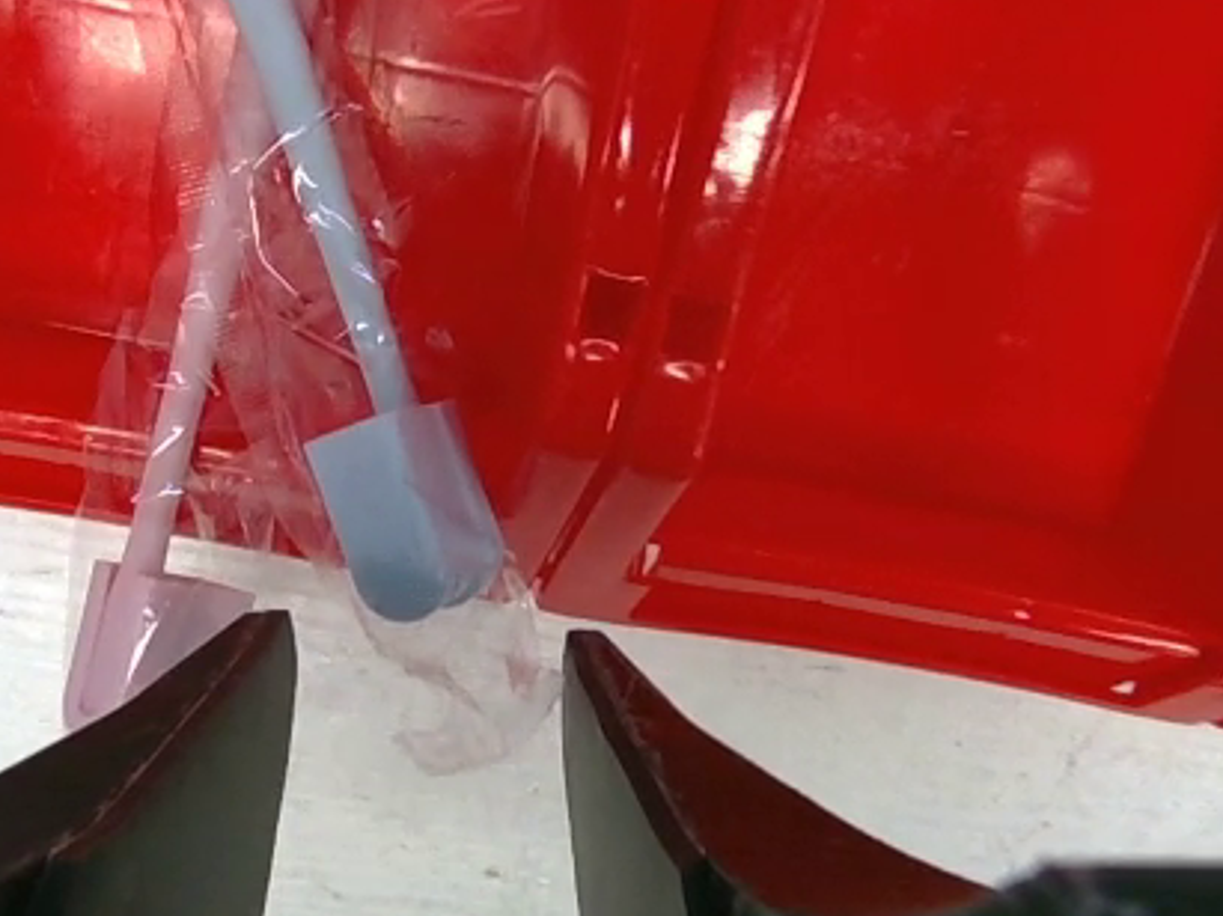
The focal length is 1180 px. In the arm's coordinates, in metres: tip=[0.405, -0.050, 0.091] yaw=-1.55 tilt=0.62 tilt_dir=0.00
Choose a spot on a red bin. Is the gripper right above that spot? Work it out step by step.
Red bin: pixel (944, 236)
Where the gripper would land: (422, 647)
Error right in the image ≈ 0.090 m
Error up in the image ≈ 0.050 m
Image right, in the arm's axes = (cos(yaw), sin(yaw)) = (cos(-1.55), sin(-1.55)) = (0.021, -1.000)
Image up, in the arm's axes = (-sin(yaw), cos(yaw)) = (1.000, 0.021)
Move = error right * image right + error up * image up = 0.090 * (0.021, -1.000) + 0.050 * (1.000, 0.021) = (0.052, -0.089) m
Target = tip + move = (0.405, -0.050) + (0.052, -0.089) = (0.457, -0.139) m
Distance to move = sqrt(0.052^2 + (-0.089)^2) = 0.103 m
Lined up (within 0.02 m)? 0.103 >= 0.02, so no
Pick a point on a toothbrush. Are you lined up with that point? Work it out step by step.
Toothbrush: pixel (313, 162)
Where the gripper would land: (422, 647)
Error right in the image ≈ -0.013 m
Error up in the image ≈ 0.059 m
Image right, in the arm's axes = (cos(yaw), sin(yaw)) = (cos(-1.55), sin(-1.55)) = (0.021, -1.000)
Image up, in the arm's axes = (-sin(yaw), cos(yaw)) = (1.000, 0.021)
Move = error right * image right + error up * image up = -0.013 * (0.021, -1.000) + 0.059 * (1.000, 0.021) = (0.059, 0.014) m
Target = tip + move = (0.405, -0.050) + (0.059, 0.014) = (0.464, -0.036) m
Distance to move = sqrt(0.059^2 + 0.014^2) = 0.061 m
Lined up (within 0.02 m)? 0.061 >= 0.02, so no
